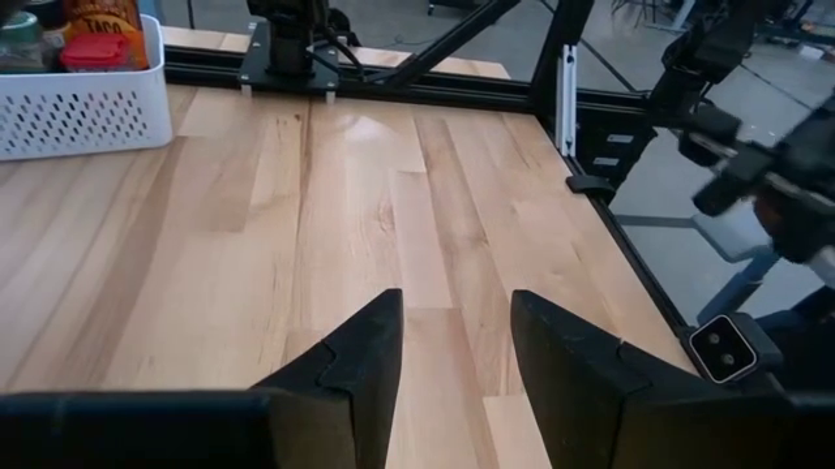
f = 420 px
(1) Side offset from my fingertips to the white perforated basket at 71,112? No need to be exact.
Solution: Left: 329 millimeters
(2) if the hand moves 450 millimeters straight ahead, does it still fall short of the white perforated basket at 71,112
Solution: No
(3) Estimate the vertical offset, in the gripper frame, from the end-effector axis to the white perforated basket at 71,112. No need to be exact.
Solution: Up: 33 millimeters
